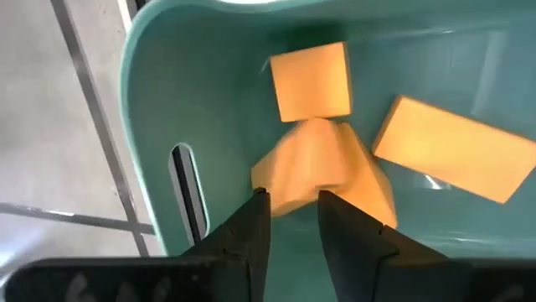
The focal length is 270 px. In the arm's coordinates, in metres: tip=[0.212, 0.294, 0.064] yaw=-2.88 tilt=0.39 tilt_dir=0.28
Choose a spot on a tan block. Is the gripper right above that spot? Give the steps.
Tan block: pixel (453, 148)
Going straight down, the gripper lands at: (301, 191)
Error right in the picture ≈ 0.061 m
Error up in the picture ≈ 0.015 m
Picture right, in the arm's axes = (cos(yaw), sin(yaw)) = (cos(-2.88), sin(-2.88)) = (-0.966, -0.259)
Picture up, in the arm's axes = (-sin(yaw), cos(yaw)) = (0.259, -0.966)
Move = error right × picture right + error up × picture up = 0.061 × (-0.966, -0.259) + 0.015 × (0.259, -0.966) = (-0.055, -0.030) m
Target = tip + move = (0.212, 0.294) + (-0.055, -0.030) = (0.157, 0.264) m
Length of the move = √((-0.055)² + (-0.030)²) = 0.063 m
Lined up (within 0.02 m)? 0.063 ≥ 0.02, so no
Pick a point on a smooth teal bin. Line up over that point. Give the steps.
Smooth teal bin: pixel (441, 51)
Going straight down, the gripper lands at: (301, 191)
Error right in the picture ≈ 0.051 m
Error up in the picture ≈ 0.057 m
Picture right, in the arm's axes = (cos(yaw), sin(yaw)) = (cos(-2.88), sin(-2.88)) = (-0.966, -0.259)
Picture up, in the arm's axes = (-sin(yaw), cos(yaw)) = (0.259, -0.966)
Move = error right × picture right + error up × picture up = 0.051 × (-0.966, -0.259) + 0.057 × (0.259, -0.966) = (-0.035, -0.068) m
Target = tip + move = (0.212, 0.294) + (-0.035, -0.068) = (0.177, 0.226) m
Length of the move = √((-0.035)² + (-0.068)²) = 0.076 m
Lined up to begin with (within 0.02 m)? 0.076 ≥ 0.02, so no
